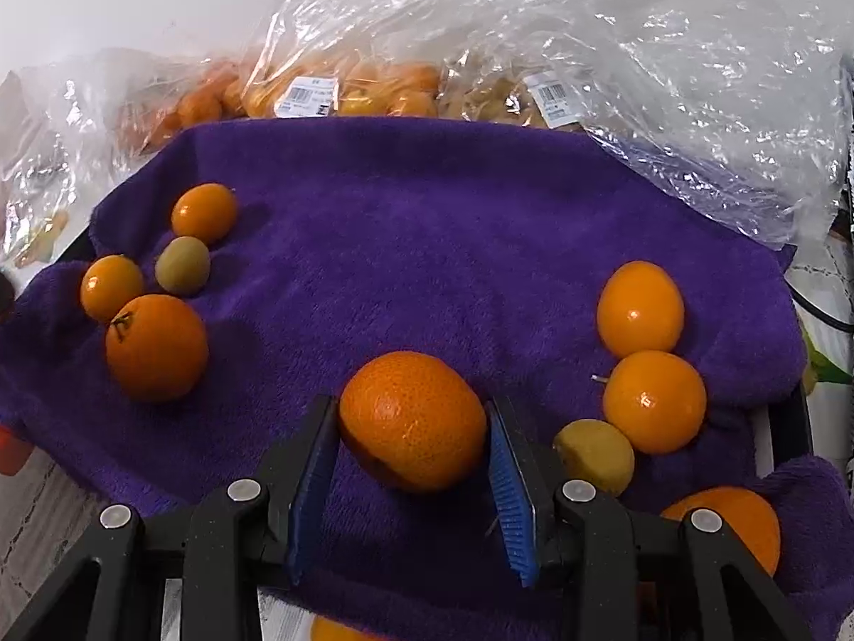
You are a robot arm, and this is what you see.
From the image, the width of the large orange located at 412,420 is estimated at 0.039 meters.
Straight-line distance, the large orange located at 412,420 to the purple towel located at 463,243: 0.109 meters.
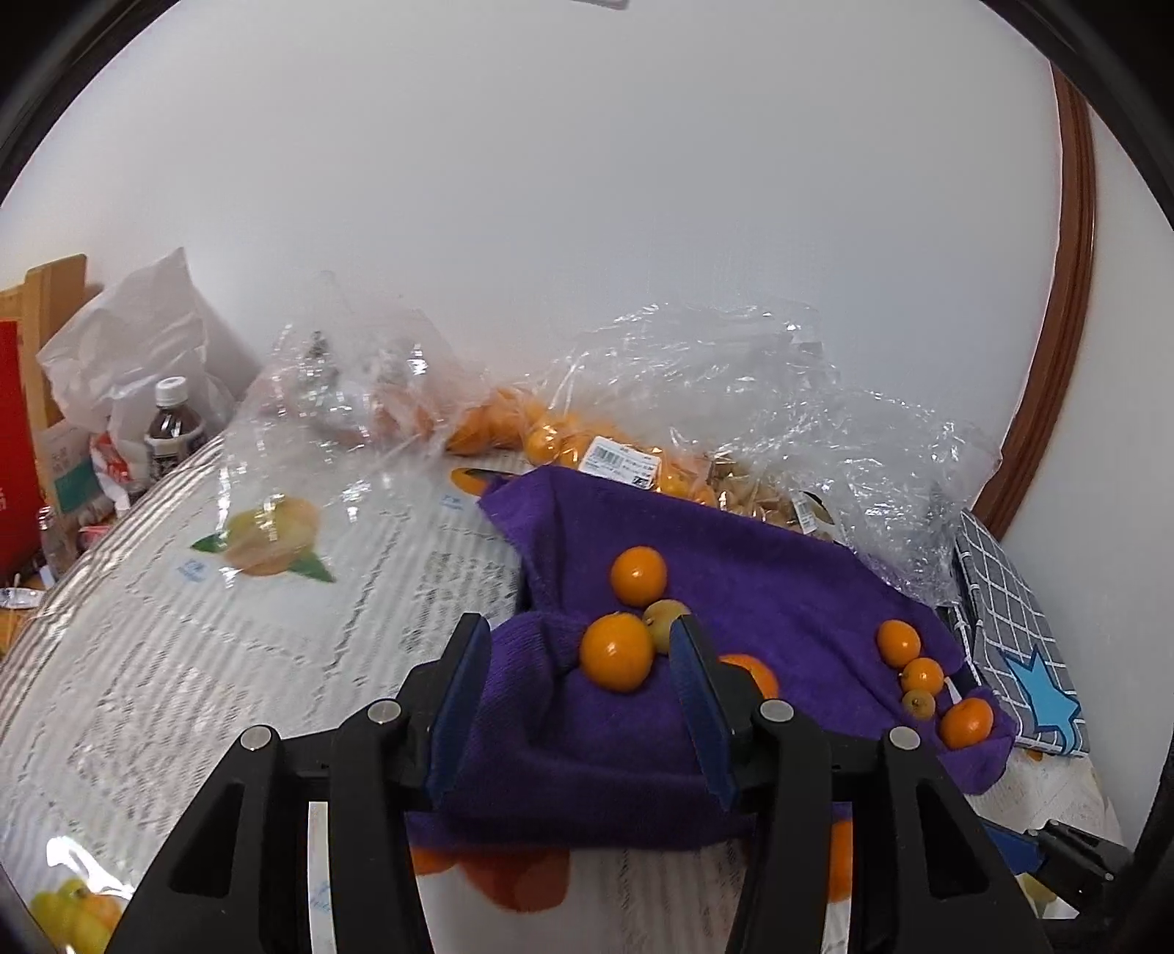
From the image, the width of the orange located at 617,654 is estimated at 0.032 meters.
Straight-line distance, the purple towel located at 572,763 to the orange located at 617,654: 0.061 meters.
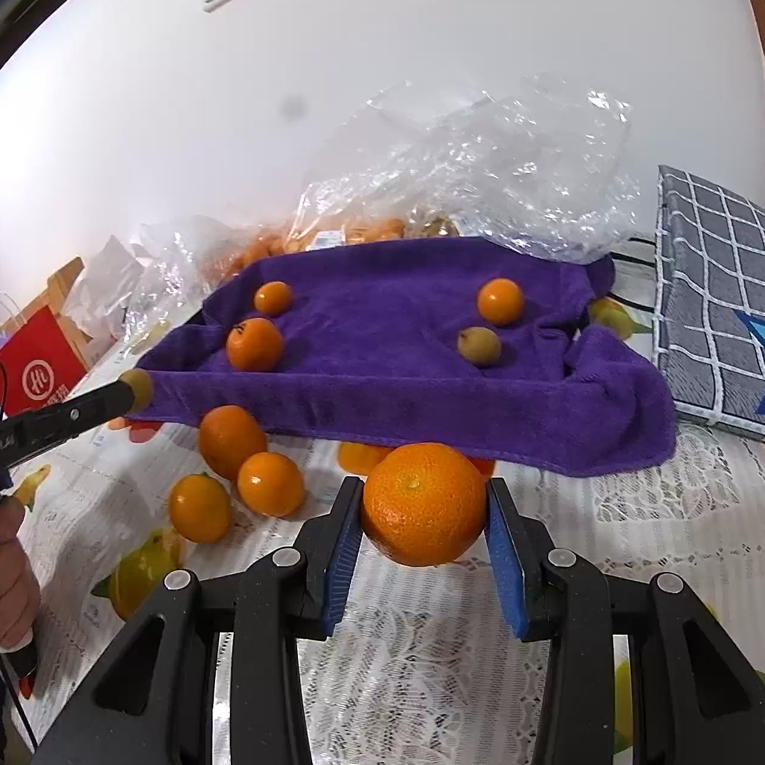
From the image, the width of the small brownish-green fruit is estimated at 0.025 meters.
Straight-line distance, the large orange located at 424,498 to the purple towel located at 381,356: 0.157 meters.
